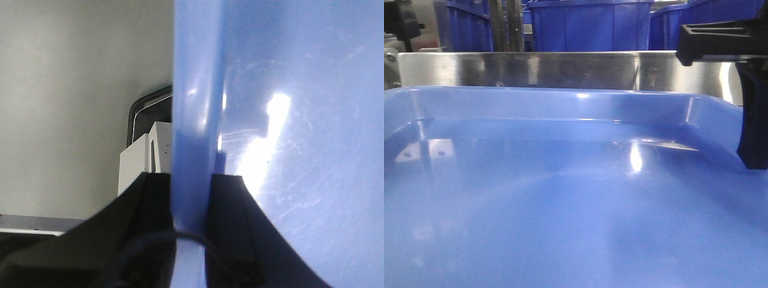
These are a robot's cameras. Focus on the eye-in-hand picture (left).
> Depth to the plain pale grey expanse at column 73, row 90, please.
Looks like 0.987 meters.
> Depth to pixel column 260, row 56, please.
Looks like 0.147 meters.
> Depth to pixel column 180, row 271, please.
Looks like 0.114 meters.
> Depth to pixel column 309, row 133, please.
Looks like 0.162 meters.
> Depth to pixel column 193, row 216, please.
Looks like 0.097 meters.
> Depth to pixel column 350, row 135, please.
Looks like 0.164 meters.
